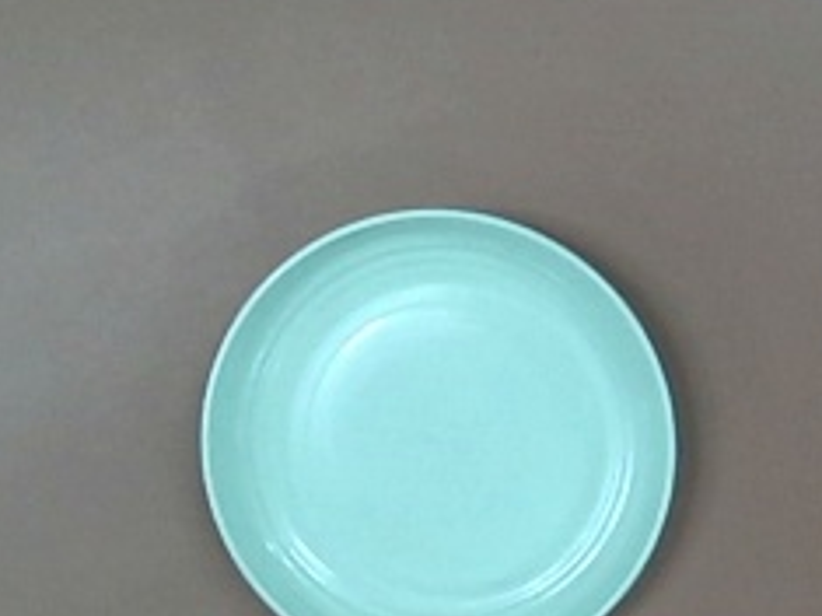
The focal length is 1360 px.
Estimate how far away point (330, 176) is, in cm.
57.9
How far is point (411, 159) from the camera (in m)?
0.577
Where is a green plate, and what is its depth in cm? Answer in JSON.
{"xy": [438, 442], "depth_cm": 58.8}
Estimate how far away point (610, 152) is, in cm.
57.4
